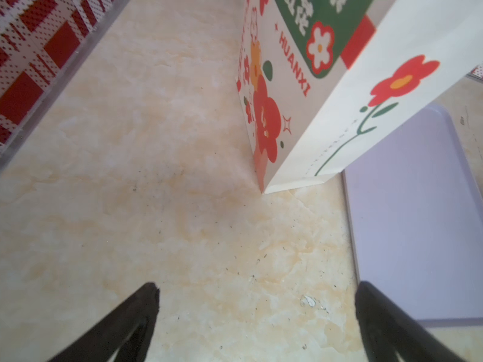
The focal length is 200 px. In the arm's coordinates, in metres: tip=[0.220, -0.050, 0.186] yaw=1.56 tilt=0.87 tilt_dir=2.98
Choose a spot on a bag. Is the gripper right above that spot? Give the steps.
Bag: at (338, 109)
Where the gripper would land: (229, 279)
Error right in the picture ≈ 0.059 m
Error up in the picture ≈ 0.107 m
Picture right, in the arm's axes = (cos(yaw), sin(yaw)) = (cos(1.56), sin(1.56)) = (0.011, 1.000)
Picture up, in the arm's axes = (-sin(yaw), cos(yaw)) = (-1.000, 0.011)
Move = error right · picture right + error up · picture up = 0.059 · (0.011, 1.000) + 0.107 · (-1.000, 0.011) = (-0.106, 0.060) m
New position = tip + move = (0.220, -0.050) + (-0.106, 0.060) = (0.114, 0.010) m
Distance to move = √((-0.106)² + 0.060²) = 0.122 m
Lined up (within 0.02 m)? 0.122 ≥ 0.02, so no
